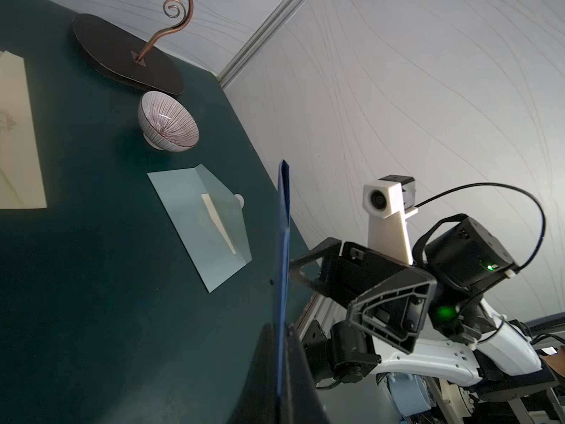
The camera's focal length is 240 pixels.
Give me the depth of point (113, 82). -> approx. 427 mm
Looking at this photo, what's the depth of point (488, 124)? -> approx. 542 mm
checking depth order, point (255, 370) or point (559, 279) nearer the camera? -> point (255, 370)
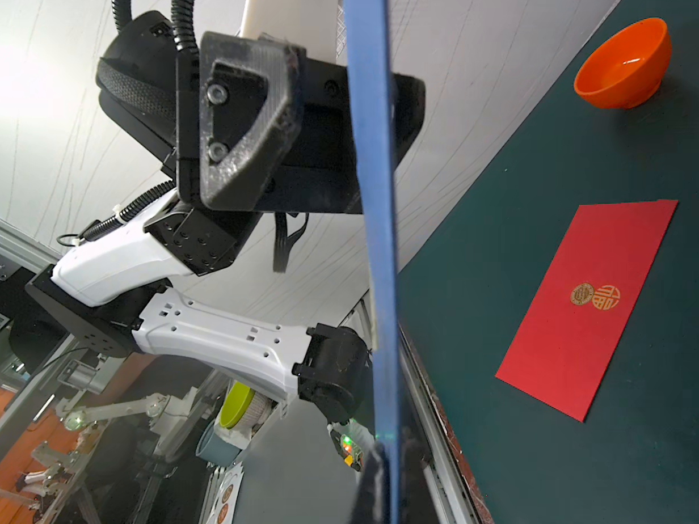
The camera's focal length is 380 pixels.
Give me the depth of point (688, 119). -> approx. 376 mm
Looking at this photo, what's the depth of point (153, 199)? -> approx. 342 mm
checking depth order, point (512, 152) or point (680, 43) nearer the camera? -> point (680, 43)
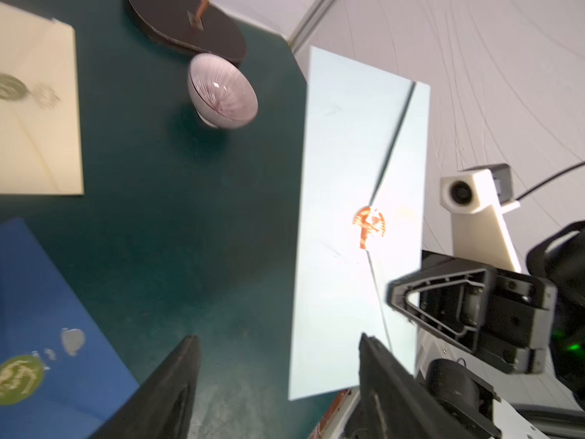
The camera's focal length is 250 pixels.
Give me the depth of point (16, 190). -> approx. 209 mm
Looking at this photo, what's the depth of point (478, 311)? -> approx. 199 mm
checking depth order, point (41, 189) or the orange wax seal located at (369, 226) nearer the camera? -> the orange wax seal located at (369, 226)
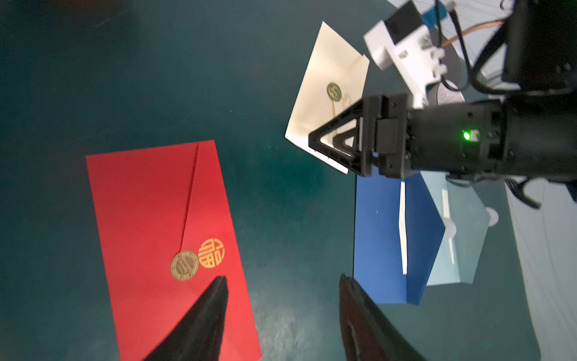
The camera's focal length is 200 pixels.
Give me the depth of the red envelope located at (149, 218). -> approx. 189 mm
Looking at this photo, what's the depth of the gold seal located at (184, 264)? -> approx. 194 mm
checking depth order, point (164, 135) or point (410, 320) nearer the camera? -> point (164, 135)
